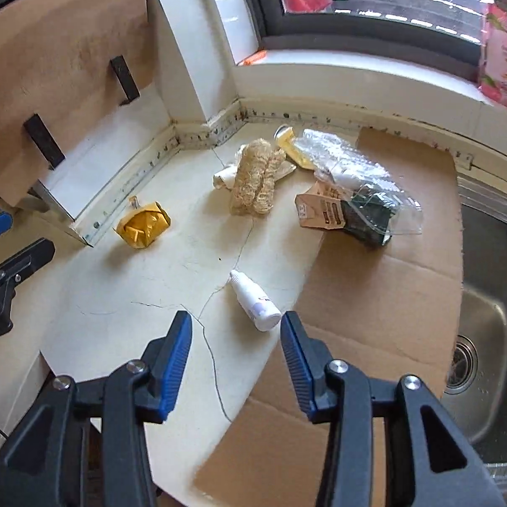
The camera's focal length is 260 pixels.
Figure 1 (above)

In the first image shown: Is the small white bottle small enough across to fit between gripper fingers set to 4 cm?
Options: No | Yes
Yes
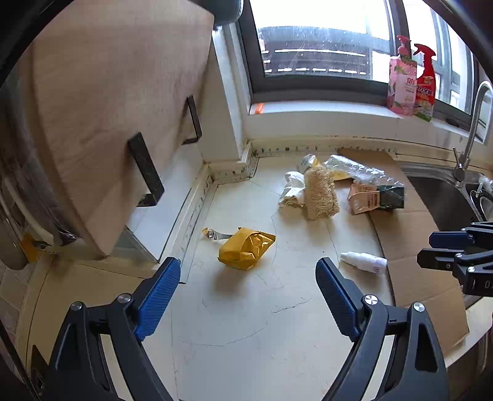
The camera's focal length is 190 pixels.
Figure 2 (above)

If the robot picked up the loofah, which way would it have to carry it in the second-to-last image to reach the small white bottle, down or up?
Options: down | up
down
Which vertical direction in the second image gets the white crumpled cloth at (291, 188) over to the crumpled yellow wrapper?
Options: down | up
down
